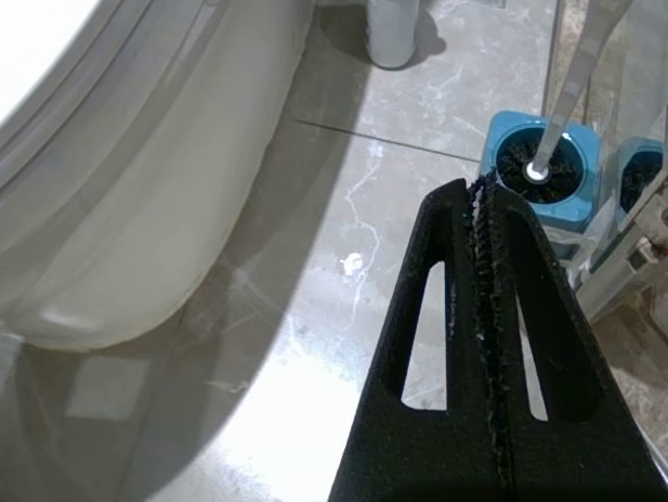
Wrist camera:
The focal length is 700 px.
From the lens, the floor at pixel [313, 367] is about 71.2 centimeters away.
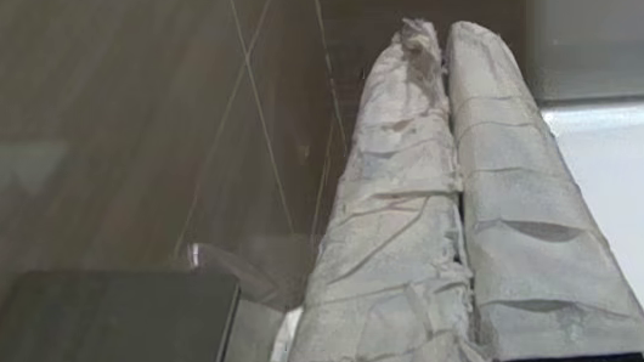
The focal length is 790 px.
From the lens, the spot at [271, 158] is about 83.3 centimeters away.
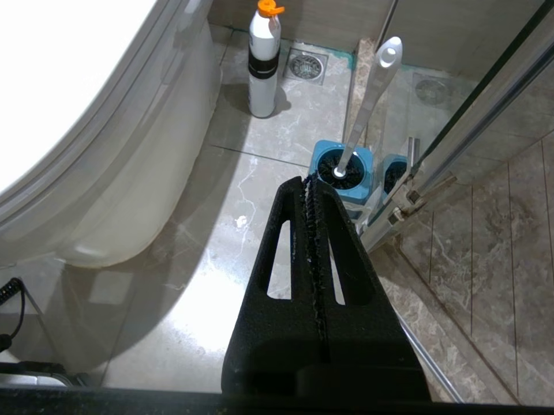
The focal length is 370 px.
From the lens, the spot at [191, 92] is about 67.1 centimeters away.
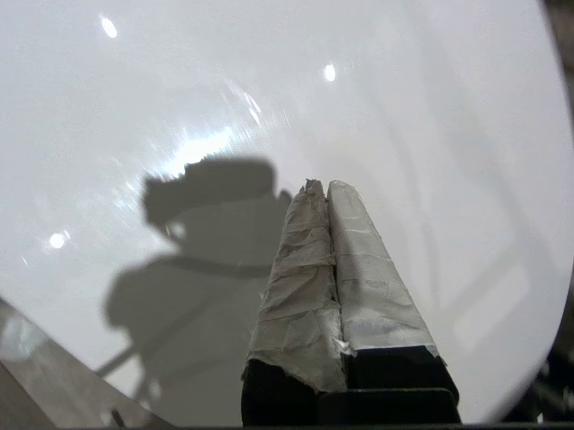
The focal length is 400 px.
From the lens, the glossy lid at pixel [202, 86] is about 20.6 centimeters away.
